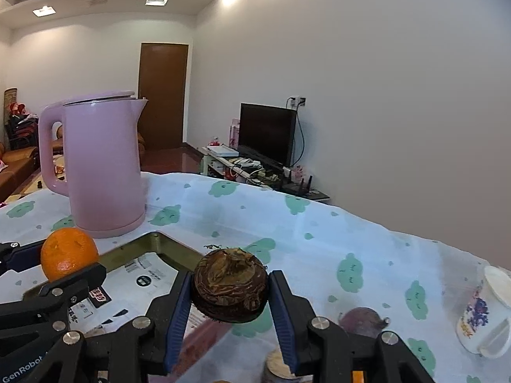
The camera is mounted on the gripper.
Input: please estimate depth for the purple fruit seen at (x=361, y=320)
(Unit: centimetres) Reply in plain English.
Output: Relative to the camera, the purple fruit seen at (x=361, y=320) sits at a depth of 19.0 centimetres.
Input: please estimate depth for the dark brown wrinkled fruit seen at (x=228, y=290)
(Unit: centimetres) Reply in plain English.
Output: Relative to the camera, the dark brown wrinkled fruit seen at (x=228, y=290) sits at a depth of 10.2 centimetres.
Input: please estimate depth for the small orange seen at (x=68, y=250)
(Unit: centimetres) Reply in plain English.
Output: Relative to the camera, the small orange seen at (x=68, y=250) sits at a depth of 13.4 centimetres.
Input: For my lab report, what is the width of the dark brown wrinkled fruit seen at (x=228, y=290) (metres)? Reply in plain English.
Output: The physical width of the dark brown wrinkled fruit seen at (x=228, y=290) comes out to 0.034 metres.
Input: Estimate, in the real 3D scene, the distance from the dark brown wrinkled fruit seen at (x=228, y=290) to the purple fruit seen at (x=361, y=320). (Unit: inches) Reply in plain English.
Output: distance from the dark brown wrinkled fruit seen at (x=228, y=290) to the purple fruit seen at (x=361, y=320) is roughly 6.7 inches
